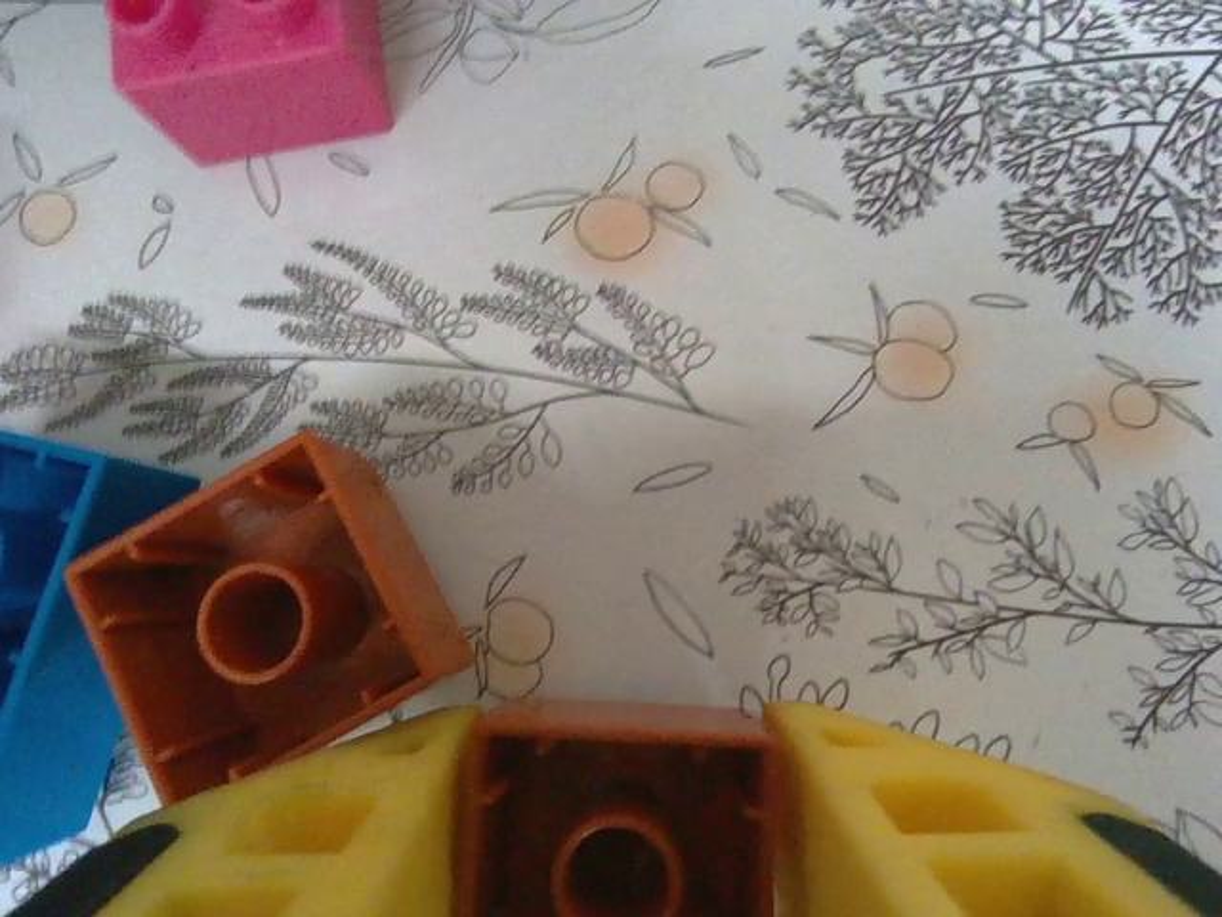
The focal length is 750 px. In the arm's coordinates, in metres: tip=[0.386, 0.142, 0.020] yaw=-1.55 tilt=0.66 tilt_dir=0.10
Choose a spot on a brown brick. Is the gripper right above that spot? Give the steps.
Brown brick: at (613, 786)
Where the gripper would land: (626, 742)
Gap right in the picture ≈ -0.001 m
Gap up in the picture ≈ -0.004 m
Picture right, in the arm's axes = (cos(yaw), sin(yaw)) = (cos(-1.55), sin(-1.55)) = (0.021, -1.000)
Picture up, in the arm's axes = (-sin(yaw), cos(yaw)) = (1.000, 0.021)
Move = gap right × picture right + gap up × picture up = -0.001 × (0.021, -1.000) + (-0.004) × (1.000, 0.021) = (-0.004, 0.001) m
New position = tip + move = (0.386, 0.142) + (-0.004, 0.001) = (0.382, 0.143) m
Length of the move = √((-0.004)² + 0.001²) = 0.004 m
Lined up (within 0.02 m)? 0.004 < 0.02, so yes
